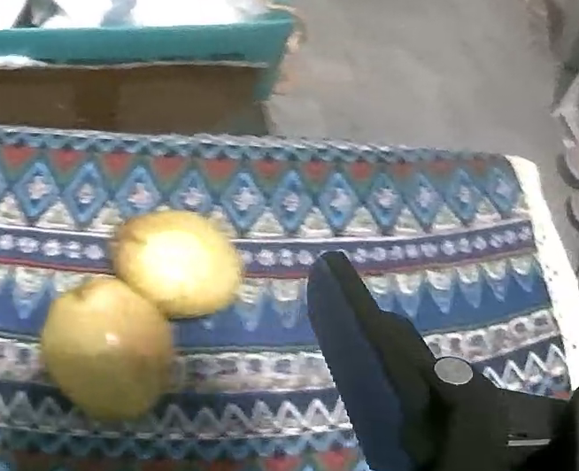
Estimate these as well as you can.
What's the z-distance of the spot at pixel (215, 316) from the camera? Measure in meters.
About 0.35 meters
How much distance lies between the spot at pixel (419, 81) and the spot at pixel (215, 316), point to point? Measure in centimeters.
About 92 centimeters
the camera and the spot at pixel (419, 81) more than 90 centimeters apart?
Yes
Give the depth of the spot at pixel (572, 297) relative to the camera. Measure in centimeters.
About 39 centimeters
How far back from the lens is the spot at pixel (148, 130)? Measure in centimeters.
About 61 centimeters
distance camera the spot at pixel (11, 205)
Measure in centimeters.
About 33 centimeters
